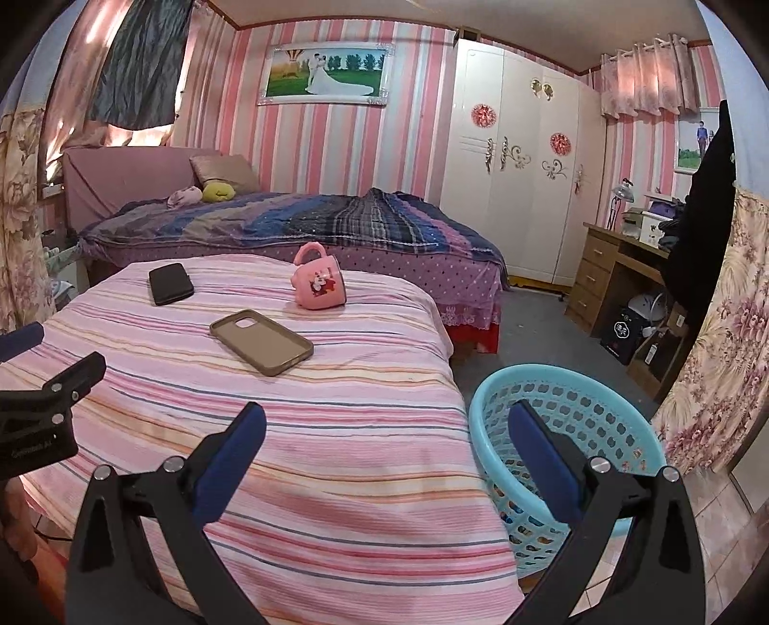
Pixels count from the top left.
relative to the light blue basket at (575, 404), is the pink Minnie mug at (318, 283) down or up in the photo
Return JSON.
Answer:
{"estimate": "up"}
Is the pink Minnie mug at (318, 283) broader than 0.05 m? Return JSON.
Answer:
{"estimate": true}
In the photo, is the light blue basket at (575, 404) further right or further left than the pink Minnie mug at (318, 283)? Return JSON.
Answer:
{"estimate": "right"}
